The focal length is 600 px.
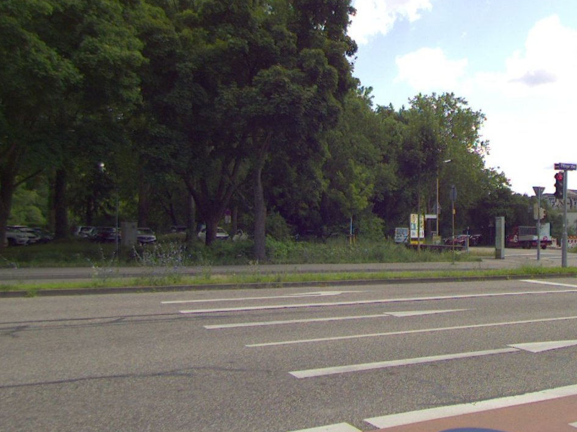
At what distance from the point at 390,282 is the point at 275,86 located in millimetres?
10397

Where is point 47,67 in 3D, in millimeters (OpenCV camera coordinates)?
(-7248, -4346, 19529)

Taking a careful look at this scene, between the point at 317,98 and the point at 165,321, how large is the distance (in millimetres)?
15879

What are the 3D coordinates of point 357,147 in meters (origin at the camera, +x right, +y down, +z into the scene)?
(7.25, -6.84, 62.22)

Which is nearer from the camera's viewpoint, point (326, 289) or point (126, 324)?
point (126, 324)

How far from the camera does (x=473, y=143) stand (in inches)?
2761

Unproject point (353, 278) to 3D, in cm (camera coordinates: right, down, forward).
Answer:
(163, 148, 1480)

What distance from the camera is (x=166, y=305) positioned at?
10292 millimetres

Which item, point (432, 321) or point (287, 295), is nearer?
point (432, 321)

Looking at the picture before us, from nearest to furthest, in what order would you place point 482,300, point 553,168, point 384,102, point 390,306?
point 390,306 < point 482,300 < point 553,168 < point 384,102

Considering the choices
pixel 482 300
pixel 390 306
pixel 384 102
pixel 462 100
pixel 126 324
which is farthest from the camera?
pixel 384 102

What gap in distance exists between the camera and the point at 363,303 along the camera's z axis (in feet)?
34.8

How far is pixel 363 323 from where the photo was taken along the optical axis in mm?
8414

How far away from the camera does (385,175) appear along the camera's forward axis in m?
62.0

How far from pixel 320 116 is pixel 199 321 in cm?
1582

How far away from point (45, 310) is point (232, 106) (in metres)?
14.7

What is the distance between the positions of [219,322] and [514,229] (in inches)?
2268

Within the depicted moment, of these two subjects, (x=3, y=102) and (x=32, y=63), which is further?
(x=3, y=102)

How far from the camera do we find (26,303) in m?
10.5

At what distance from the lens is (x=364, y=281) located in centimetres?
1430

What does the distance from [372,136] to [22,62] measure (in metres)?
49.4

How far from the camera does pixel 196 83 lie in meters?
24.2

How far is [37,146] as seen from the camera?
22383mm
